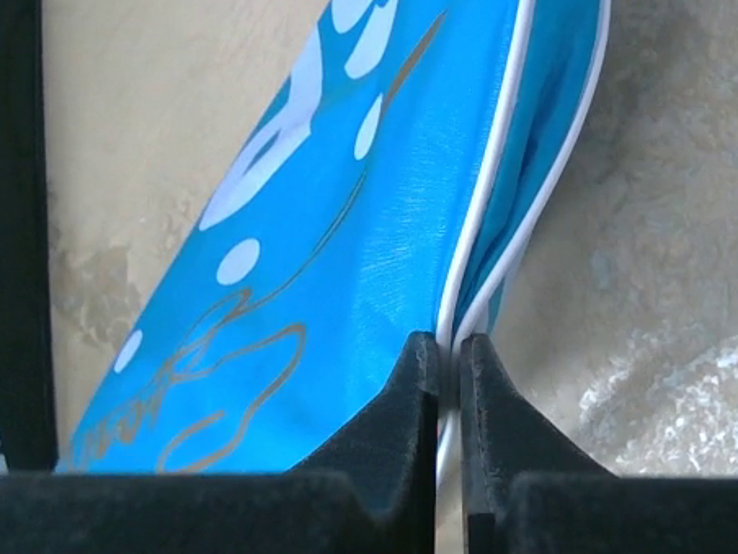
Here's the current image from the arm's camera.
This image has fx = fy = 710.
Find the depth of point <536, 36>.

14.6 centimetres

how far between point <183, 110> and point <309, 134>

19.7 centimetres

Point <484, 193> — depth?

14.3 centimetres

How far into the scene is point <0, 443>, counting from the camera?

55.6 centimetres

need distance point <0, 443> to point <533, 116>

53.1 centimetres

Is point <309, 134> out past 20 centimetres from the camera?

yes

